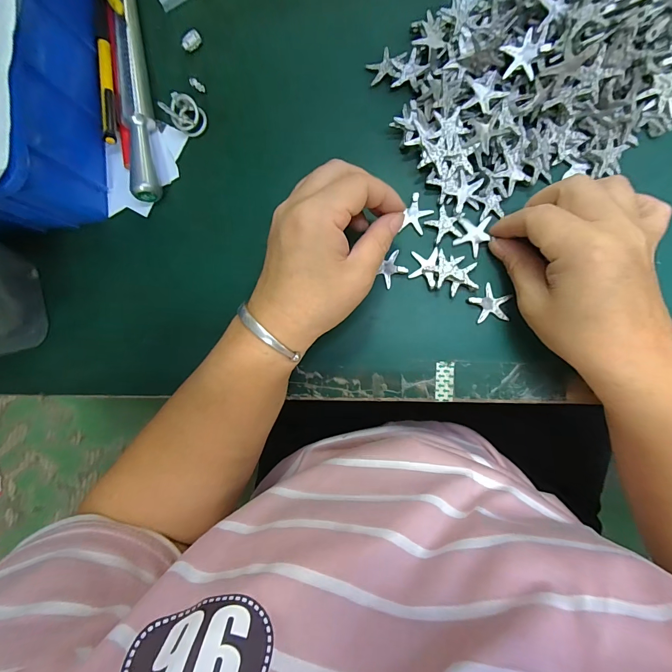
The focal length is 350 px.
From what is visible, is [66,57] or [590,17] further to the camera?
[66,57]

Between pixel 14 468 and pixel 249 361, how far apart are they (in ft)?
4.942

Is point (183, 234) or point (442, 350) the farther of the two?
point (183, 234)

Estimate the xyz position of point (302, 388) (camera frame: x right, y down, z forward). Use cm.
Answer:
(-2.5, 4.0, 26.2)

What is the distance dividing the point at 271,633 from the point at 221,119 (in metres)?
0.331

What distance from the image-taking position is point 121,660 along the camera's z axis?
0.129 metres

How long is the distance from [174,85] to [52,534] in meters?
0.324

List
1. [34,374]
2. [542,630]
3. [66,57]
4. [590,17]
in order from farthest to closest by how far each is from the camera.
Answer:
[34,374] → [66,57] → [590,17] → [542,630]

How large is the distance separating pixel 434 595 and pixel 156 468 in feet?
0.574

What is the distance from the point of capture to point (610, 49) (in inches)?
8.53

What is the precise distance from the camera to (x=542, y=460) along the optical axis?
0.326 meters

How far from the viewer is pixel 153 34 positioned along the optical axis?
0.283m

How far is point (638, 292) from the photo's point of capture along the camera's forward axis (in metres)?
0.178

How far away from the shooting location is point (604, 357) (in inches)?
7.44

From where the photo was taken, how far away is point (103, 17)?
0.921ft

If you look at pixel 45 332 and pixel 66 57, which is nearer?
pixel 66 57

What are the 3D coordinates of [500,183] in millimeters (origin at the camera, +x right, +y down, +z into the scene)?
(117, -108, 245)

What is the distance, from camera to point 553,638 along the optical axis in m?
0.148

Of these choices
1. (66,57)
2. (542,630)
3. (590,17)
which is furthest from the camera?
(66,57)

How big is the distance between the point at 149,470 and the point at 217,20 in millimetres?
348

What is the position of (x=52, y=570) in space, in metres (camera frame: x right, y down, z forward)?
(-0.143, 0.119, 0.175)

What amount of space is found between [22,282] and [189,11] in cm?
25.9

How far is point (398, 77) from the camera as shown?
256 millimetres
